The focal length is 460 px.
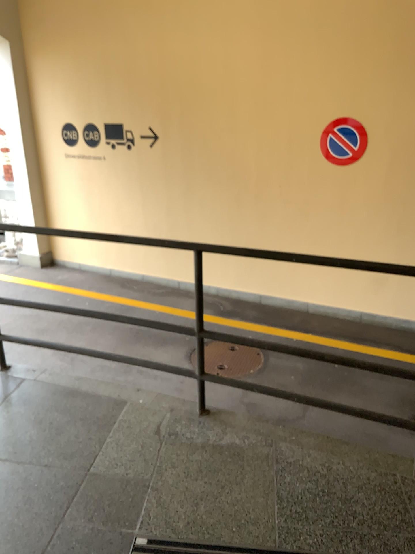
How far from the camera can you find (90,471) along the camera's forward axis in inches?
81.5

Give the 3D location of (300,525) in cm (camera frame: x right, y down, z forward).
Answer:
(36, 98, 178)

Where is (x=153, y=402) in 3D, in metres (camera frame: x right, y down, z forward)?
(-0.29, 0.73, 2.56)

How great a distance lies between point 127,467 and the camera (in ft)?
6.86

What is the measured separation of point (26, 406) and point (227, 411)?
109 centimetres

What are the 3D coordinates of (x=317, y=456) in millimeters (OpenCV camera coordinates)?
(508, 847, 2121)

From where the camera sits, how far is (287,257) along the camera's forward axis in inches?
77.4

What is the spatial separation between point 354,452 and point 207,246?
3.82 feet

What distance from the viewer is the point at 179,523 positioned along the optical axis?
1795 mm

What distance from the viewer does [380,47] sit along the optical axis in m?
4.61

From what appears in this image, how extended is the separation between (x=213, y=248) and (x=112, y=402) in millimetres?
1057

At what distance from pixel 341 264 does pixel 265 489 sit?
0.99m

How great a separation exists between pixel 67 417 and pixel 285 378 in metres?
2.40

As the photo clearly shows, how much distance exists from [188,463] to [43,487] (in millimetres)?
630

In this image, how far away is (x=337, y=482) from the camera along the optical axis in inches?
78.0

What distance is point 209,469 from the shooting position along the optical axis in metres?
2.07

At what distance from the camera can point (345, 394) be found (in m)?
4.11

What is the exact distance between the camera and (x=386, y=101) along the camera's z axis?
15.3 ft
